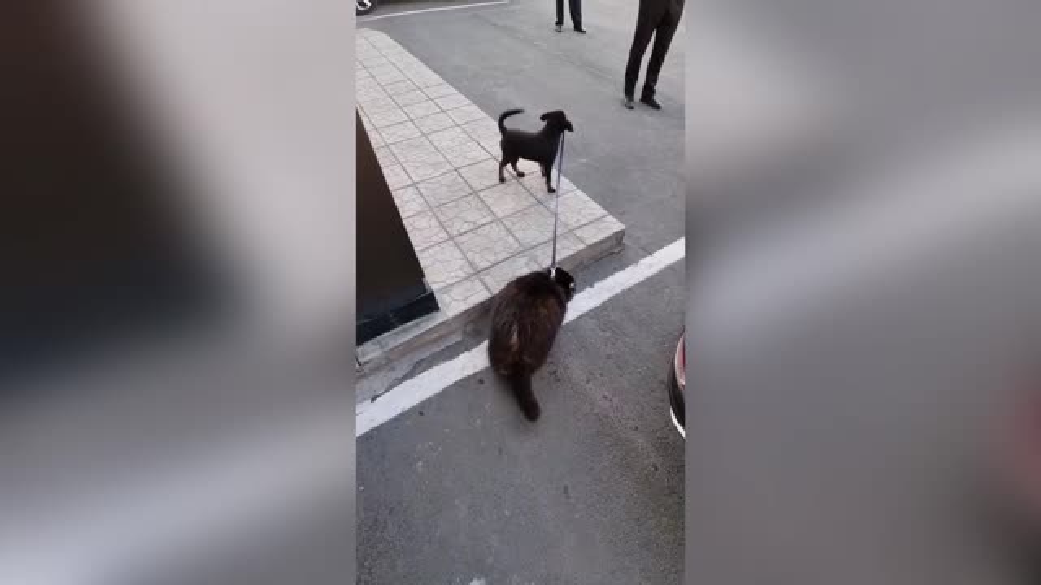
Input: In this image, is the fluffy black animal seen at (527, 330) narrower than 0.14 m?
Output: No.
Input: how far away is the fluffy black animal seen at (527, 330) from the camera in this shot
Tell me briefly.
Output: Maybe 2.48 m.
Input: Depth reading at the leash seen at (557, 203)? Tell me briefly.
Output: That's 3.41 m.
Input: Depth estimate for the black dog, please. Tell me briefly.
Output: 3.34 m or so.
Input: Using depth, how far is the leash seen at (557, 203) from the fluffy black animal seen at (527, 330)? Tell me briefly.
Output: approx 1.12 m
